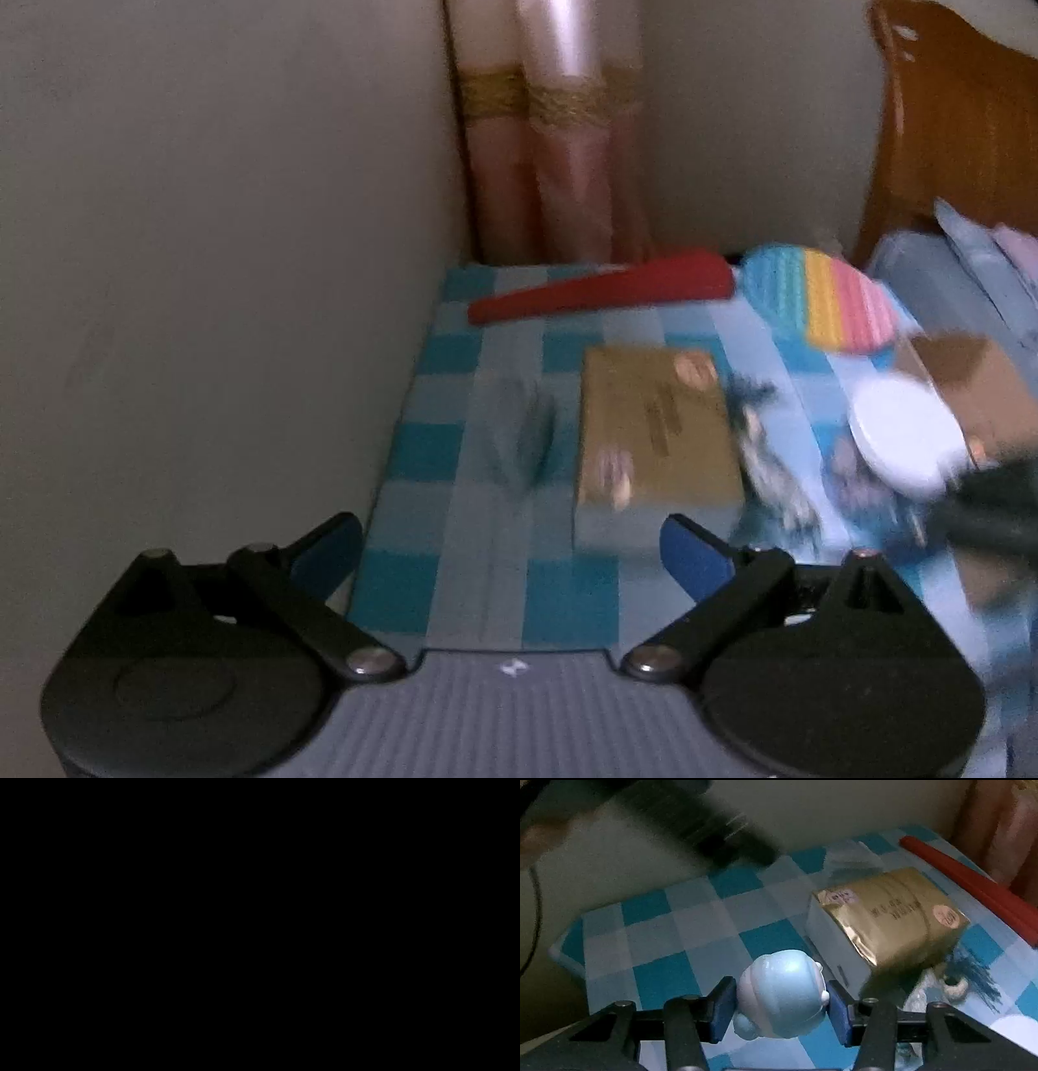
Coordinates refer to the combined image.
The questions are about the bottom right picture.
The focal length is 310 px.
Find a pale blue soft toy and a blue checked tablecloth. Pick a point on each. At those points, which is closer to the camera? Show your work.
Pale blue soft toy: pixel (782, 999), depth ≈ 12.2 cm
Blue checked tablecloth: pixel (668, 928), depth ≈ 30.4 cm
Compare the depths: 12.2 < 30.4
Closer to the camera: pale blue soft toy
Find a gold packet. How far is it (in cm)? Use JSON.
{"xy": [895, 916], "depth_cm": 25.3}
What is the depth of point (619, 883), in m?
0.315
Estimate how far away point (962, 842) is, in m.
0.575
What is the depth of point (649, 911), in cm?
31.8
